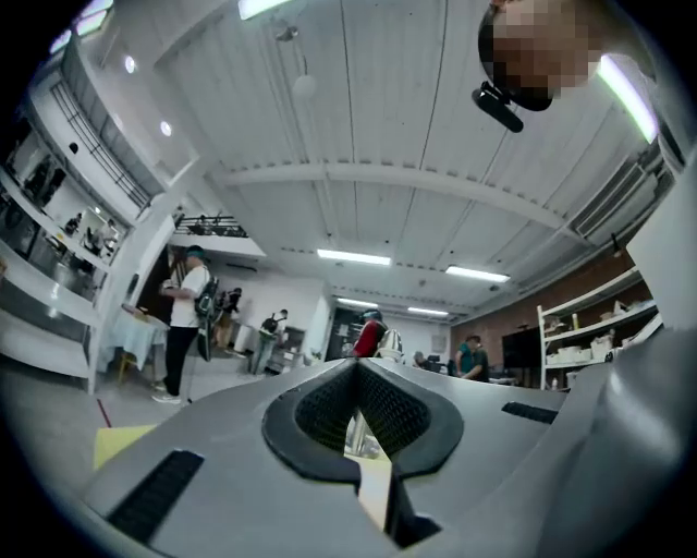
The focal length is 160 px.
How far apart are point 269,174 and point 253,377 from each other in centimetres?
369.5

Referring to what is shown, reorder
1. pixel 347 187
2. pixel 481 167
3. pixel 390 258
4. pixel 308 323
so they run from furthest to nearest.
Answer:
pixel 308 323 > pixel 390 258 > pixel 347 187 > pixel 481 167

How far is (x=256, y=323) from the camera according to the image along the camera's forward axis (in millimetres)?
4137

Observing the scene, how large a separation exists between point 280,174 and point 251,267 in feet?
12.659

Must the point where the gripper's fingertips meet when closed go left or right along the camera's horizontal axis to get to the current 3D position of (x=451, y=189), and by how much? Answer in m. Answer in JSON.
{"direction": "right", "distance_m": 1.041}

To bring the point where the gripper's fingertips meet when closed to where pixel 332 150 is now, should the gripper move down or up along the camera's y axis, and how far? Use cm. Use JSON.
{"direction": "up", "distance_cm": 148.5}

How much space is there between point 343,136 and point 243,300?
15.752ft

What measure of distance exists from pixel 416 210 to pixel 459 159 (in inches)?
34.16

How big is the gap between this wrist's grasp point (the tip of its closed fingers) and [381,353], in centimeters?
30.2

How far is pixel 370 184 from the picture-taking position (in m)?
1.896

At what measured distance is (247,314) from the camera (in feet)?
13.738

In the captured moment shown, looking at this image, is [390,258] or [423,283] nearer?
[390,258]

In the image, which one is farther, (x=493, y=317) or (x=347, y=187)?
(x=493, y=317)

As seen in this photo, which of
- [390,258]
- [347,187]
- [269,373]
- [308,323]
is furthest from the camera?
[308,323]

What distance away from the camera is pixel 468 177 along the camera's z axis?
1.460m

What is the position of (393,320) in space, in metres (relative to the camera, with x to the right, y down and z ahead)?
(1.555, 1.629, 6.264)

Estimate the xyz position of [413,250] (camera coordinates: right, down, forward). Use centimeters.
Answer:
(108.8, -54.0, 290.6)

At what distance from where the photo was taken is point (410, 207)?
208.7cm

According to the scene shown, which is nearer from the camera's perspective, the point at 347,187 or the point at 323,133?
the point at 323,133

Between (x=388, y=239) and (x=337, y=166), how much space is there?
1488 mm

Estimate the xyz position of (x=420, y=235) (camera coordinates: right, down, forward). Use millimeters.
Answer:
(1090, -711, 2534)

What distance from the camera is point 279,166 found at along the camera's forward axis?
1.748 m

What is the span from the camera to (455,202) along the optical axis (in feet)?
5.956

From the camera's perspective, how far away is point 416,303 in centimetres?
518.4

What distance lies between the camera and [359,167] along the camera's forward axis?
63.89 inches

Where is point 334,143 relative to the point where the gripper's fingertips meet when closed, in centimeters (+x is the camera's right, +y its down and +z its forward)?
(-21.3, -151.6, 135.7)

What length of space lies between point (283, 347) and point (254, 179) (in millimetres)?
3846
